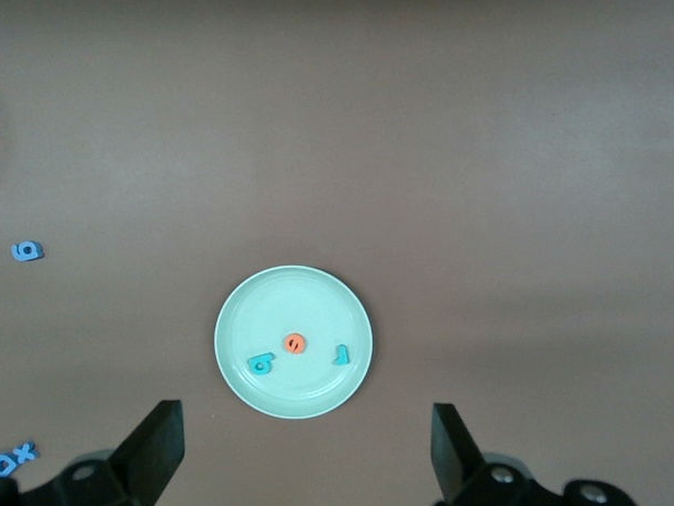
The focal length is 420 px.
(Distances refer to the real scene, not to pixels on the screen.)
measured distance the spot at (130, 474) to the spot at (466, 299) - 48.4 cm
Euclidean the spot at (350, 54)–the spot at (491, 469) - 51.1 cm
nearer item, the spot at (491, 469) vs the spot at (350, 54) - the spot at (491, 469)
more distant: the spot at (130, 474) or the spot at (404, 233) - the spot at (404, 233)
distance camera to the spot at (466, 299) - 54.2 cm
